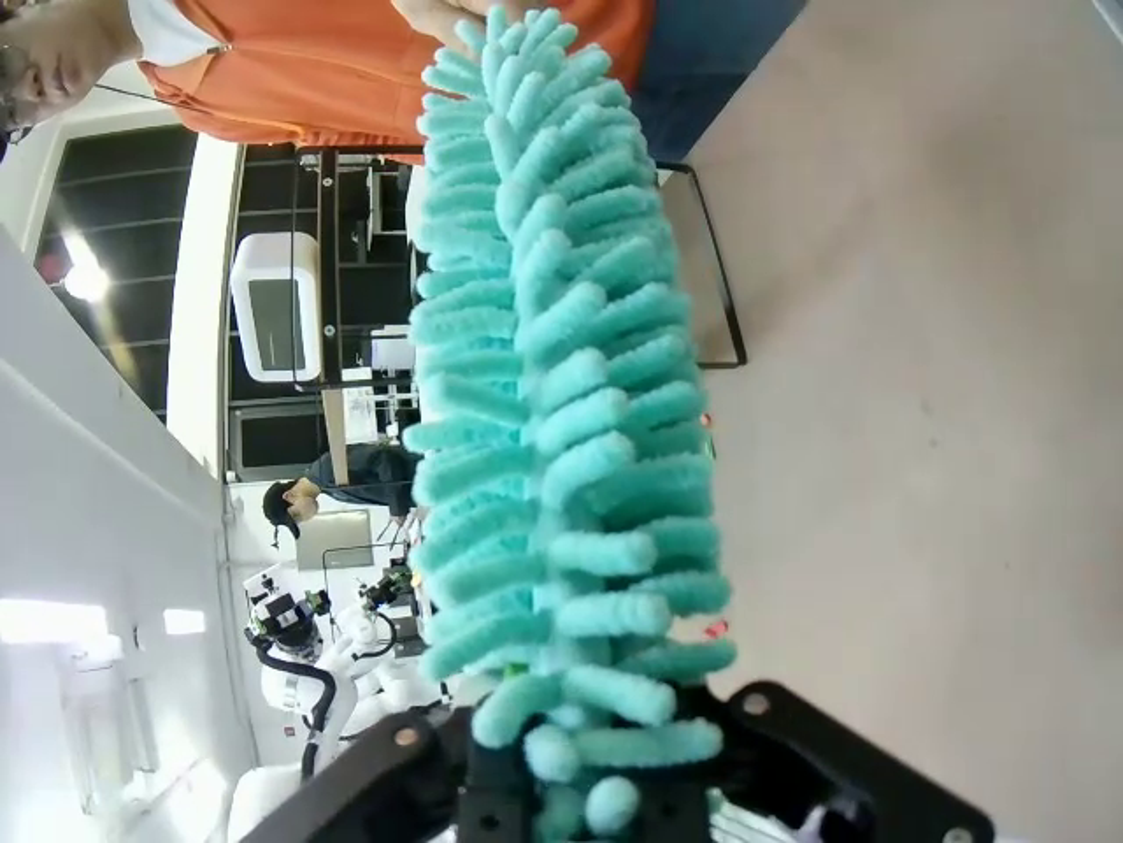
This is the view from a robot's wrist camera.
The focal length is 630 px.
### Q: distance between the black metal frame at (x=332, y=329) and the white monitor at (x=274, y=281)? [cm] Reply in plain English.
I get 9.1 centimeters.

